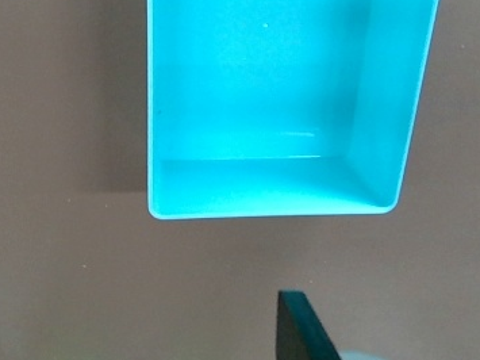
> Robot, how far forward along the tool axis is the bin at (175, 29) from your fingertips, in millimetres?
382
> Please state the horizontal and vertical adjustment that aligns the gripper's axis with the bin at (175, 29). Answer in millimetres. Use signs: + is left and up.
[-27, 100]
